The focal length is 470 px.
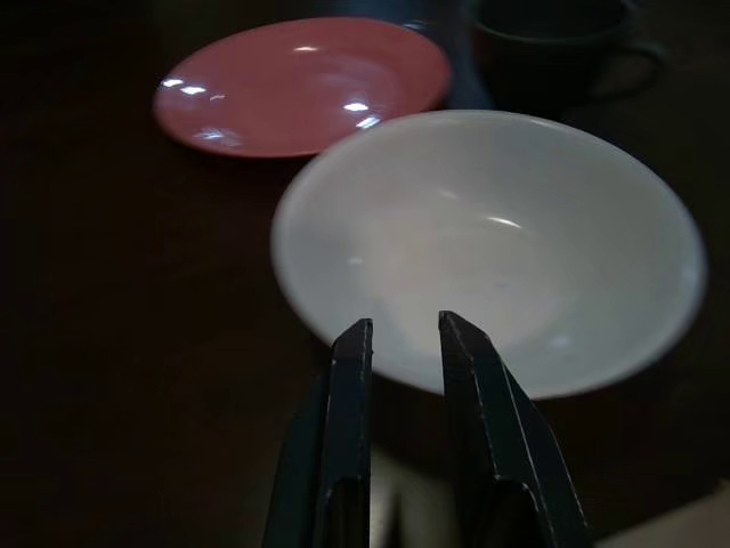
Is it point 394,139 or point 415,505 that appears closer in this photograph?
point 415,505

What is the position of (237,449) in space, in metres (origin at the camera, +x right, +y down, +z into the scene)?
(-0.052, 0.071, 0.183)

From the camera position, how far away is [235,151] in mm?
292

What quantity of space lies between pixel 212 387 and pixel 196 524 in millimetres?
54

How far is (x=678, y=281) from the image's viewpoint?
16.2 centimetres

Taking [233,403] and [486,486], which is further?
[233,403]

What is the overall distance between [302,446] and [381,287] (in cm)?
14.6

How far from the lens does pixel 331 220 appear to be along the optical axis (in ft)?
0.693

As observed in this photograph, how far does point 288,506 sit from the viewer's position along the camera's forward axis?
0.205ft

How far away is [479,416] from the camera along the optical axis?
73 millimetres

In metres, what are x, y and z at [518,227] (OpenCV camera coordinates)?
(0.074, -0.021, 0.229)

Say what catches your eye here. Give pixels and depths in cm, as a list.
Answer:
- bowl (513, 228): 23.0 cm

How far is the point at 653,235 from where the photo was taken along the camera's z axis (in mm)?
182

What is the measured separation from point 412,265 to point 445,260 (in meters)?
0.017

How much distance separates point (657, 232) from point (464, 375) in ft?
0.464

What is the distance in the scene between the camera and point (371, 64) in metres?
0.370

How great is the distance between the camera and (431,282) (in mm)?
218

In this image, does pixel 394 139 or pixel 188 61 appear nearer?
pixel 394 139
